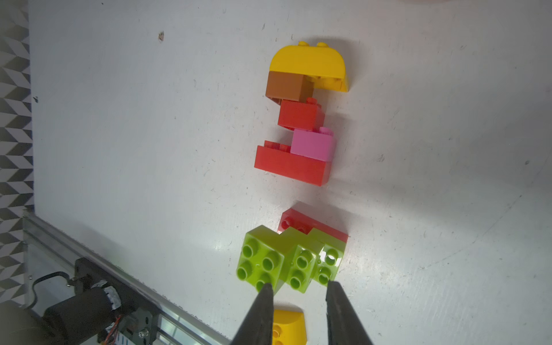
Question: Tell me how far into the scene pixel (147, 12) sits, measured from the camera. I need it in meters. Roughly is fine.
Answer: Around 0.23 meters

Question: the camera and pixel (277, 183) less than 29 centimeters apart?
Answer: Yep

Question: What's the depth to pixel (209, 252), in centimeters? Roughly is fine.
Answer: Around 24 centimeters

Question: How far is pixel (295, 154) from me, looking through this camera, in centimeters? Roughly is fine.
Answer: Around 16 centimeters

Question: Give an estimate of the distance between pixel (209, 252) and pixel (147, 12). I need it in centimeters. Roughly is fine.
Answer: Around 28 centimeters

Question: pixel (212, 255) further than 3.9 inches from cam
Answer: Yep

